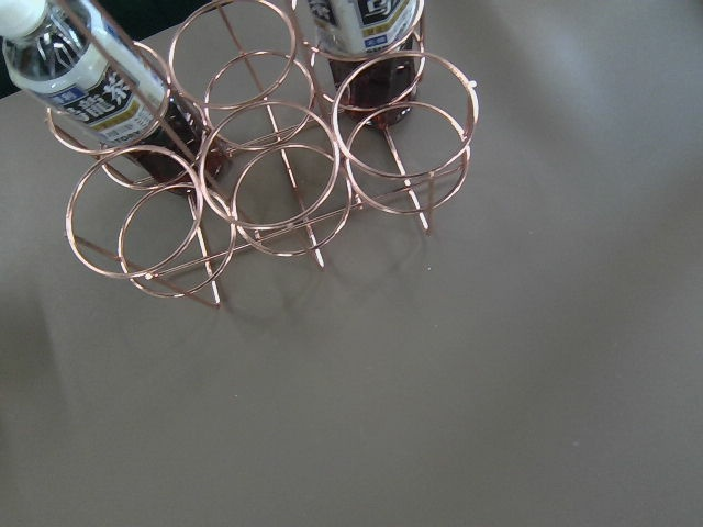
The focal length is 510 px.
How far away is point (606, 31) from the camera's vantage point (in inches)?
16.90

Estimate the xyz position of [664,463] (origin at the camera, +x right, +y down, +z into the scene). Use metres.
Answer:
(0.213, 0.135, 0.347)

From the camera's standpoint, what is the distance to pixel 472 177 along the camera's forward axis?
41.1 cm

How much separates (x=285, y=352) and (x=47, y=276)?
0.218 meters

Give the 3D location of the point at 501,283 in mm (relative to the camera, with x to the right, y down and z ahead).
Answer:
(113, 13, 388)

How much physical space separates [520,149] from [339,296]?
18.7 centimetres

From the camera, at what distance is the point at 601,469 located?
35.0 centimetres

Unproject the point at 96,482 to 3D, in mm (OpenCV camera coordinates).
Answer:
(-194, 164, 386)

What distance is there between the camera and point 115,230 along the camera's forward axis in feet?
1.429

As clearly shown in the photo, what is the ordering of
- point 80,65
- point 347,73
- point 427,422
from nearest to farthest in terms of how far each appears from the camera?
point 80,65 < point 347,73 < point 427,422

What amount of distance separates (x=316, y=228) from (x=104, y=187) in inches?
7.67

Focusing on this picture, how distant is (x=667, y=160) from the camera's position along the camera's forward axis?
39.7 cm

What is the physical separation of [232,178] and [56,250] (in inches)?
6.44

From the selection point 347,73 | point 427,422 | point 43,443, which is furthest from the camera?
point 43,443

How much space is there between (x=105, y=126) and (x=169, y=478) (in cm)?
25.4

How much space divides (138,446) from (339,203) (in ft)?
0.800

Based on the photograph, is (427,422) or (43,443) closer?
(427,422)

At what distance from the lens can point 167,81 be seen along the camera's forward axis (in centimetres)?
32.4

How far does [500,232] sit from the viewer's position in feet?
1.306

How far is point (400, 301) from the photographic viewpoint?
39.3 cm

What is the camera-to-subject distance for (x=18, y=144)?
469 millimetres

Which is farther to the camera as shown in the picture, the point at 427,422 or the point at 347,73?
the point at 427,422

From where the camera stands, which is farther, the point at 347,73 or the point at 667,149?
the point at 667,149
